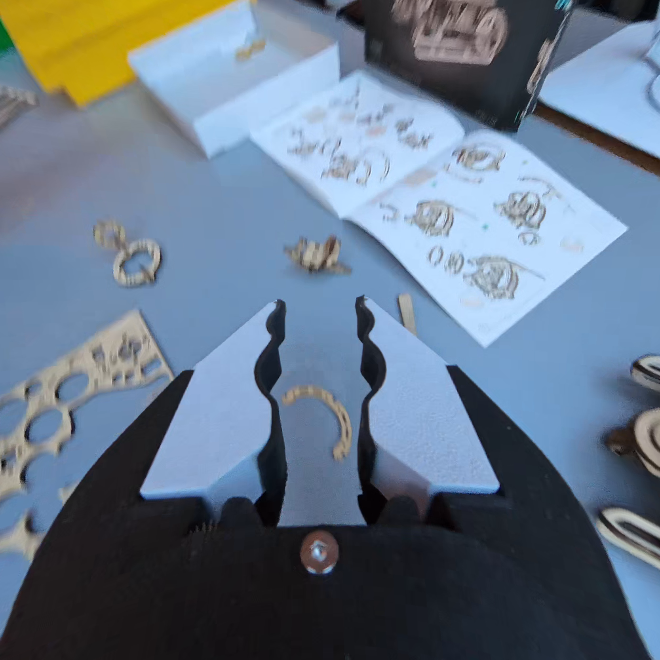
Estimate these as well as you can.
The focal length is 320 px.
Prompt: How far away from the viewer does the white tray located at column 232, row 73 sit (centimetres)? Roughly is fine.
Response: 38 cm

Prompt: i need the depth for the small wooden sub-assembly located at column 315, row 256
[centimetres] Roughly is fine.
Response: 23 cm

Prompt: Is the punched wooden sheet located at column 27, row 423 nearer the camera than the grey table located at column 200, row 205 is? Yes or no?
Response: Yes

